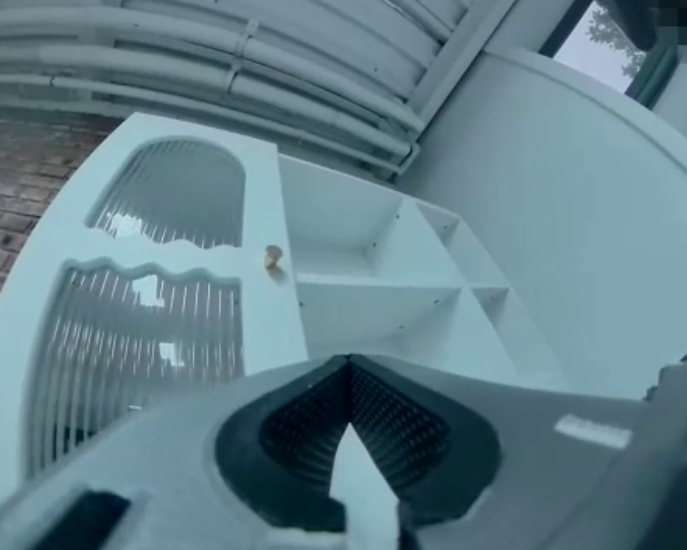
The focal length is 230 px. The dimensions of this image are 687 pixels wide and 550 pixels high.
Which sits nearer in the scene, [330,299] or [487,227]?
[330,299]

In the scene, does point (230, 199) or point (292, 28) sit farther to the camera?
point (292, 28)

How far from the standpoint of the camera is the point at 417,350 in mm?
576

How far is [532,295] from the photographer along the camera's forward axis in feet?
2.722

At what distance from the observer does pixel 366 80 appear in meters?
1.140

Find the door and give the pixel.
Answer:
(146, 314)

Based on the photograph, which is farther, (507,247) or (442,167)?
(442,167)

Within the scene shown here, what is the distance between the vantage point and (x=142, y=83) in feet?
1.900

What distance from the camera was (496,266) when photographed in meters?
0.696

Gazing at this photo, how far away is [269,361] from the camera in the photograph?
20.0 centimetres

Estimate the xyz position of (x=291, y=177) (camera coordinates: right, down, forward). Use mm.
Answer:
(-122, -226, 507)

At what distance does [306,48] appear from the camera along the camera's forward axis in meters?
0.919

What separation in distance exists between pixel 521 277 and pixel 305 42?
1.592m

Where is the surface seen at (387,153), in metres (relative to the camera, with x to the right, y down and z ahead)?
(0.262, -0.704, 1.232)

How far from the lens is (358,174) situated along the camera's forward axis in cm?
133.5

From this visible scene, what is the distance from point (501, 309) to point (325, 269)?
562 mm

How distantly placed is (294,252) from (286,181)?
0.208m

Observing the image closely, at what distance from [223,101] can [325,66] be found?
668mm
